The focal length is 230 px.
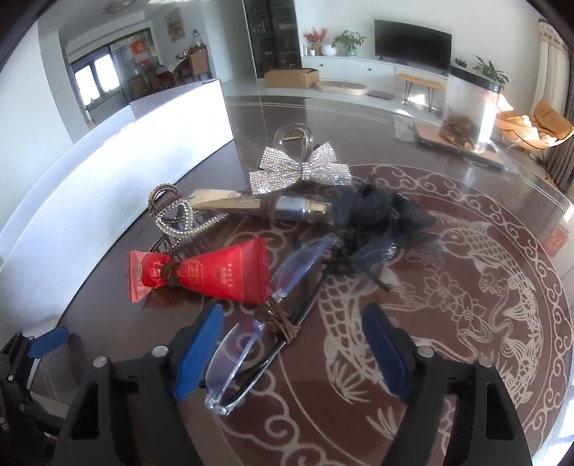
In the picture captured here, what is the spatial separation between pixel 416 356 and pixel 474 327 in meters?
0.101

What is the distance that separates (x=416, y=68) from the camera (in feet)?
5.504

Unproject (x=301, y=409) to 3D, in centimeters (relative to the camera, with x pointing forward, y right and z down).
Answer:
(10.0, 0.8, 10.0)

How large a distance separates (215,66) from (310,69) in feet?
7.219

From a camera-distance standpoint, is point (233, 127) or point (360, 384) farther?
point (233, 127)

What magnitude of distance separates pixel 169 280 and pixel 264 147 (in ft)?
0.717

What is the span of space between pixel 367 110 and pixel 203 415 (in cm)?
48.6

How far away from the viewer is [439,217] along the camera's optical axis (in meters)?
0.180

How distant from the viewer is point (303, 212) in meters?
0.177

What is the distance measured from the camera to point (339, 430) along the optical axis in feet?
0.290

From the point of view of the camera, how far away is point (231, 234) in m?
0.195

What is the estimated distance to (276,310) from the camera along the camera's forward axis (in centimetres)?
12.4

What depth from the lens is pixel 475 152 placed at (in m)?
0.236

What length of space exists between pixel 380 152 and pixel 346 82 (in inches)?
106.25

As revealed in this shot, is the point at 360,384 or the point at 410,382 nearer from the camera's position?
the point at 410,382

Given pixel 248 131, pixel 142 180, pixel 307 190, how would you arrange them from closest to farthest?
pixel 307 190 < pixel 142 180 < pixel 248 131

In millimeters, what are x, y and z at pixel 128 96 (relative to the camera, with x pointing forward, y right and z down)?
(3452, -3527, -3102)

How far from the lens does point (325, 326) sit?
133 mm

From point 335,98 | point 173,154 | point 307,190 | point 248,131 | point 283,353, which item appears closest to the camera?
point 283,353

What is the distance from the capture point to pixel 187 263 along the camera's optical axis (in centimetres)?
14.3

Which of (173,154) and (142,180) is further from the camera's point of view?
(173,154)

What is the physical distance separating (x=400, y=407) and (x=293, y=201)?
16.5 cm

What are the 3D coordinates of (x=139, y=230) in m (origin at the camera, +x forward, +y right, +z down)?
(0.218, -0.167, -0.004)
